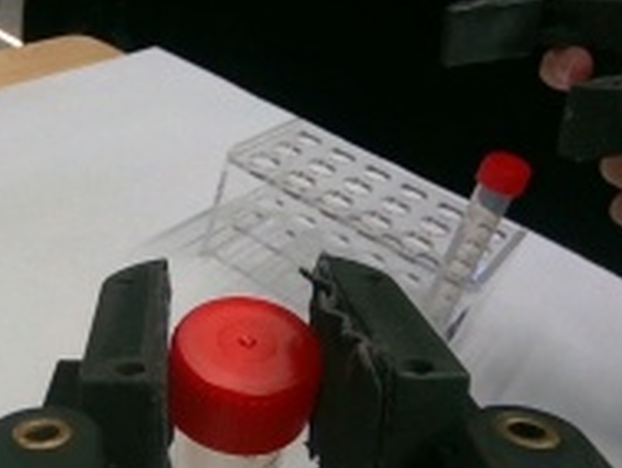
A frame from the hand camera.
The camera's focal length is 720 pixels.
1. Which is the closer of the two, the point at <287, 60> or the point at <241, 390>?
the point at <241, 390>
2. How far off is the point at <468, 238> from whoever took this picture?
about 37.1 cm
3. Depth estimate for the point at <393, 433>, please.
about 7.3 cm
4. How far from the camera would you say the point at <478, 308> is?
about 48.2 cm
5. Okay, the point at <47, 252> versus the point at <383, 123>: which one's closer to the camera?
the point at <47, 252>
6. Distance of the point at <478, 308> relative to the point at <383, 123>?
about 76.3 cm
